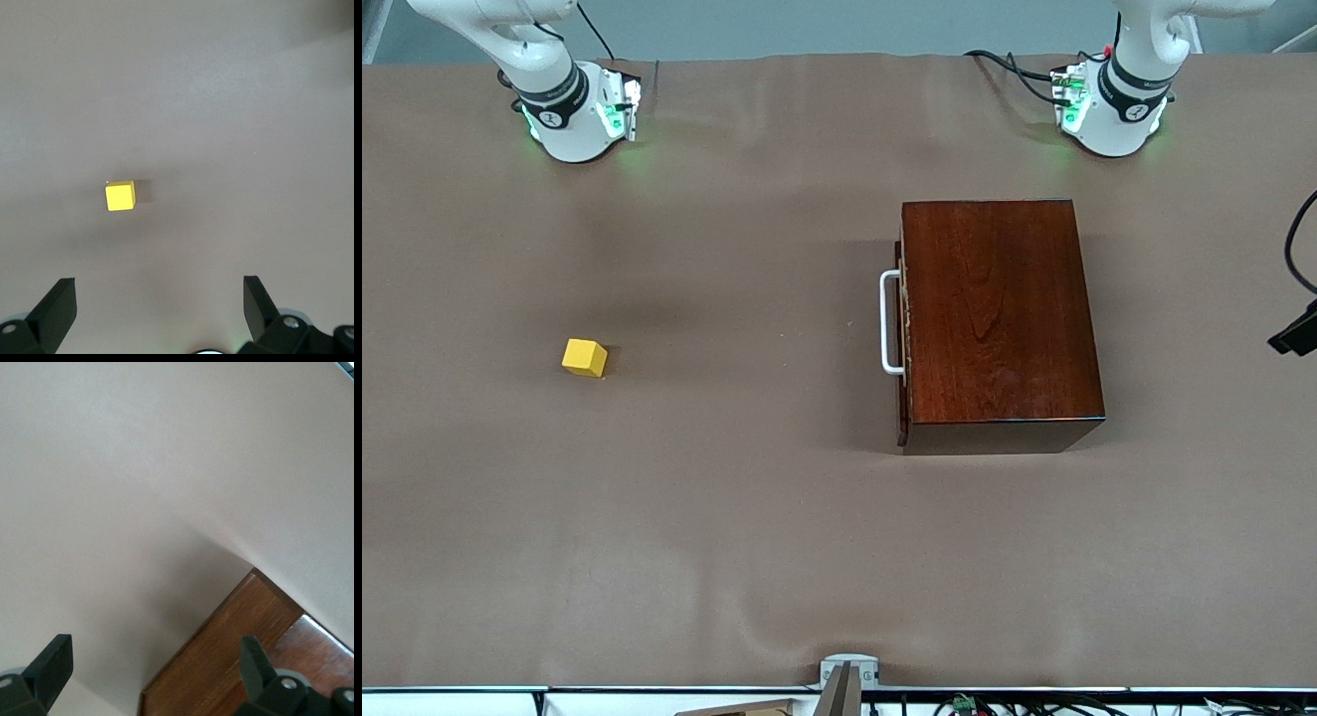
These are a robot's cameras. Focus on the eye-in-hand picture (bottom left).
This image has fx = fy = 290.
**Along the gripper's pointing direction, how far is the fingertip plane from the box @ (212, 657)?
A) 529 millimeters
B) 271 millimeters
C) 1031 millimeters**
B)

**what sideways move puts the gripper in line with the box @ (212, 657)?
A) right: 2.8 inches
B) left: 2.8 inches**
A)

